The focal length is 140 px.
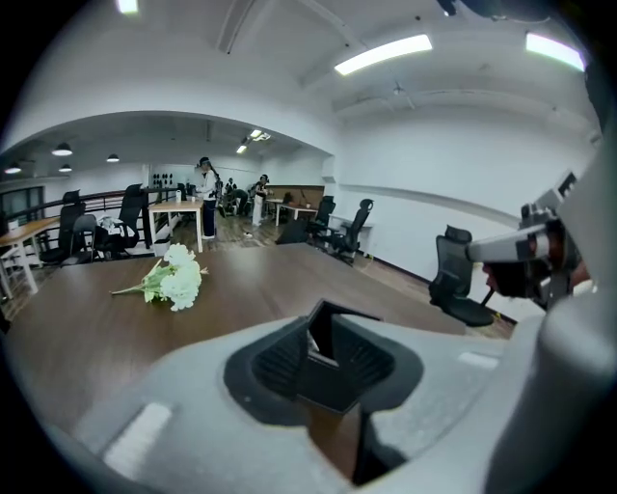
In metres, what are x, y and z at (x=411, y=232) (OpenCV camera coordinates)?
(1.684, -0.228, 2.308)

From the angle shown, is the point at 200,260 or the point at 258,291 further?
the point at 200,260

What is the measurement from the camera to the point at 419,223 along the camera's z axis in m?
2.173

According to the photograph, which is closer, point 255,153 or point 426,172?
point 426,172

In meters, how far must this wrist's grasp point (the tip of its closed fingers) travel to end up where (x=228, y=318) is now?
0.261

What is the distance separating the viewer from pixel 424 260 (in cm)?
217.2

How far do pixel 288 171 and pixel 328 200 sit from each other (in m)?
2.545

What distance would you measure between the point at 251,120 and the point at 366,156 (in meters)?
2.237

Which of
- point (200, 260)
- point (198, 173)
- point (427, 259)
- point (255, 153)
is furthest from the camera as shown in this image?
point (255, 153)

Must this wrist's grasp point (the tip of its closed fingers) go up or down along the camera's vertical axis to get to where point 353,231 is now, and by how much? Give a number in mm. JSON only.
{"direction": "up", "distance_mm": 254}

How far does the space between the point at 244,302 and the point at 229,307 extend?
0.119 feet

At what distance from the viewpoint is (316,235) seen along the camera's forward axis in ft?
10.746

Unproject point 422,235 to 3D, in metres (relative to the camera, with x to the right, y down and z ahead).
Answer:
(1.821, -0.154, 2.161)

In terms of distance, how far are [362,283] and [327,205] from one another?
2983mm

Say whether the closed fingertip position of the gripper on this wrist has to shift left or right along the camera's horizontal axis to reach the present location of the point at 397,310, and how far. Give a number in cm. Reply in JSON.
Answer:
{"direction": "right", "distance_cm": 22.7}

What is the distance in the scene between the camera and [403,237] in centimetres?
242.7

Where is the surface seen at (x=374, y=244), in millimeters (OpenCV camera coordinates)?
(1215, -7, 2892)

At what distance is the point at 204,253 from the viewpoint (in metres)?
0.494

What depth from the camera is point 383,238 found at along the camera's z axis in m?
2.733

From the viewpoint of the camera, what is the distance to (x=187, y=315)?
0.230 metres

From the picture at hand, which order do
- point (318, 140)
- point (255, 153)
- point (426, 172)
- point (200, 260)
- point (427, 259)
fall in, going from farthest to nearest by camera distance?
point (255, 153) → point (318, 140) → point (427, 259) → point (426, 172) → point (200, 260)

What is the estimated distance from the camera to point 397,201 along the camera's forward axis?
241.2 cm

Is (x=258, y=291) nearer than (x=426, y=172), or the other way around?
(x=258, y=291)

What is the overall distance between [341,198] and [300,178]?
6.117 ft

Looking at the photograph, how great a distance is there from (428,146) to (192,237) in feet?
15.194

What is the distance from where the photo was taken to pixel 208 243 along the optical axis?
2366mm

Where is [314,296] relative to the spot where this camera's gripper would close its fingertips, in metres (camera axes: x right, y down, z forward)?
(-0.010, 0.089, 0.278)
